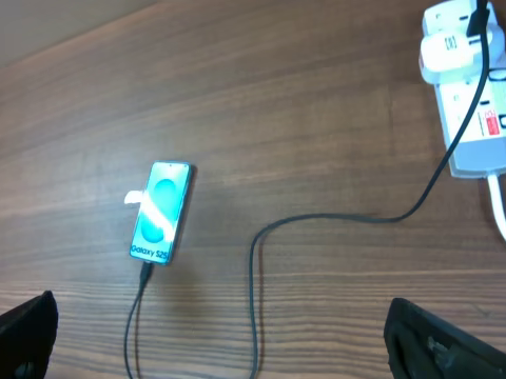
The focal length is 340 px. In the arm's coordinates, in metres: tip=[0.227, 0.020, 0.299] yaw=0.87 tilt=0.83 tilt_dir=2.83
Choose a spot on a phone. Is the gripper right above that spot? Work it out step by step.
Phone: pixel (164, 195)
Spot straight below the gripper: (329, 305)
Offset right in the image ≈ -0.215 m
Offset up in the image ≈ 0.147 m
Image right, in the arm's axes = (cos(yaw), sin(yaw)) = (cos(0.87), sin(0.87)) = (0.645, 0.764)
Image up, in the arm's axes = (-sin(yaw), cos(yaw)) = (-0.764, 0.645)
Move = offset right * image right + offset up * image up = -0.215 * (0.645, 0.764) + 0.147 * (-0.764, 0.645) = (-0.251, -0.069) m
Target = tip + move = (0.227, 0.020) + (-0.251, -0.069) = (-0.024, -0.049) m
Distance to move = sqrt((-0.251)^2 + (-0.069)^2) = 0.260 m
Lined up (within 0.02 m)? 0.260 >= 0.02, so no
